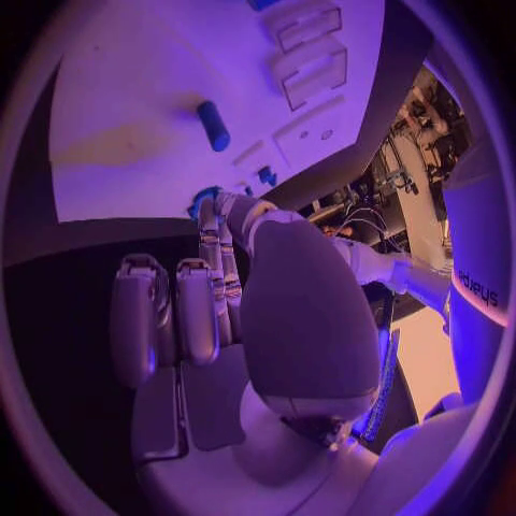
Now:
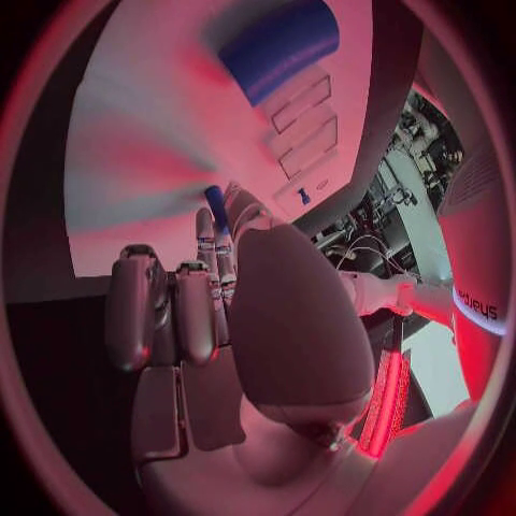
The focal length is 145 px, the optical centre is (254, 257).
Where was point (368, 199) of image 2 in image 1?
[370, 173]
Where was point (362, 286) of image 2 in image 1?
[358, 255]
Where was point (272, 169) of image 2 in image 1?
[275, 100]
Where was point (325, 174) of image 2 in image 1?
[330, 123]
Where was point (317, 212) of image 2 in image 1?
[319, 170]
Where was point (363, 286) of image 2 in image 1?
[359, 256]
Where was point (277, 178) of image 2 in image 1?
[280, 112]
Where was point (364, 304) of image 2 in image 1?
[358, 274]
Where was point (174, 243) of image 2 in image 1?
[165, 177]
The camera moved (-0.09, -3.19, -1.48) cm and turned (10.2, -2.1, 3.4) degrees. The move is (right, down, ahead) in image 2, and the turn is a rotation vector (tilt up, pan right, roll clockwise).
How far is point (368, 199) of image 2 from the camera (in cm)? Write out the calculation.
In image 1: (370, 173)
Lens distortion: too large to triangulate
Depth ≈ 55.2 cm
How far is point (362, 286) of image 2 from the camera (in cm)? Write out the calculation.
In image 1: (358, 255)
Lens distortion: too large to triangulate
Depth ≈ 37.5 cm
